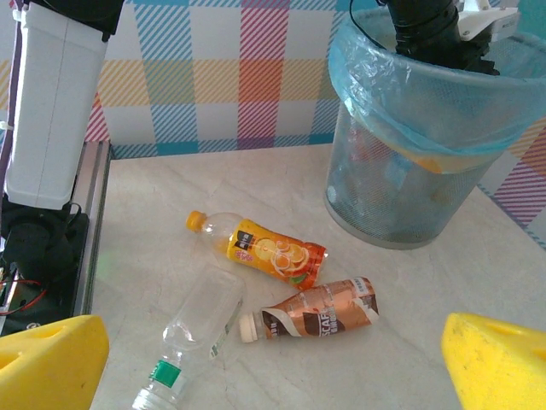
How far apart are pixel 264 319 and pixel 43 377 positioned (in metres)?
0.34

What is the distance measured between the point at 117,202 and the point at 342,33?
426mm

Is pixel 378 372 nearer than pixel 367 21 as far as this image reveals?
Yes

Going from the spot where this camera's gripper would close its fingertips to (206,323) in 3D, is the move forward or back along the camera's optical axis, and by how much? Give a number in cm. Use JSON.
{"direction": "forward", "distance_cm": 27.0}

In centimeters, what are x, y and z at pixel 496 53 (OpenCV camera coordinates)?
(32.8, -22.0, 47.9)

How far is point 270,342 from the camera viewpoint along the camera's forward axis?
1.321ft

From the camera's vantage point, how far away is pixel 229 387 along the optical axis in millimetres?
362

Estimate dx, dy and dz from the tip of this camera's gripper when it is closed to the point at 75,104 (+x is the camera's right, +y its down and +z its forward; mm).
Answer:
(-174, -125, 203)

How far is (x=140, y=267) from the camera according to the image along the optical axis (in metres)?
0.47

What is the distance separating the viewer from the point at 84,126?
0.32 meters

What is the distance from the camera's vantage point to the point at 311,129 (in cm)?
78.6

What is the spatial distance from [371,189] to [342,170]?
58mm

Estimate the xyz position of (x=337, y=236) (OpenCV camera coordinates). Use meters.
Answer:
(0.111, 0.048, 0.543)

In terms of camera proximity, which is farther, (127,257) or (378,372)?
(127,257)

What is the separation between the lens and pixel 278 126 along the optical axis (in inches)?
29.81

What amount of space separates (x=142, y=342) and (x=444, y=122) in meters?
0.42

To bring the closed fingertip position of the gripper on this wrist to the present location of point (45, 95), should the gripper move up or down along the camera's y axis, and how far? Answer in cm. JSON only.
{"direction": "up", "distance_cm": 12.9}

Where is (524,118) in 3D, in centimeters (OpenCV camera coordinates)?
(26.3, -9.1, 34.2)

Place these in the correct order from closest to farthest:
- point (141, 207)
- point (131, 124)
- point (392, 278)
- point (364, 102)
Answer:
point (364, 102), point (392, 278), point (141, 207), point (131, 124)

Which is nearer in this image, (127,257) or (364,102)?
(364,102)

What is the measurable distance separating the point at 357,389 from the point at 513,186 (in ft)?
1.66

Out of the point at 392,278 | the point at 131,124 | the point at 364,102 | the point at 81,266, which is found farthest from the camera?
the point at 131,124

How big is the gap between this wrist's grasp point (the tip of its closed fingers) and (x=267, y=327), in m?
0.31

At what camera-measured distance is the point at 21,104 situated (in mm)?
283

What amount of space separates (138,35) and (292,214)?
1.308ft

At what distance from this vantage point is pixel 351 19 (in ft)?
1.33

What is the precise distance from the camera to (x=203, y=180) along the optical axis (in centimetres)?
61.4
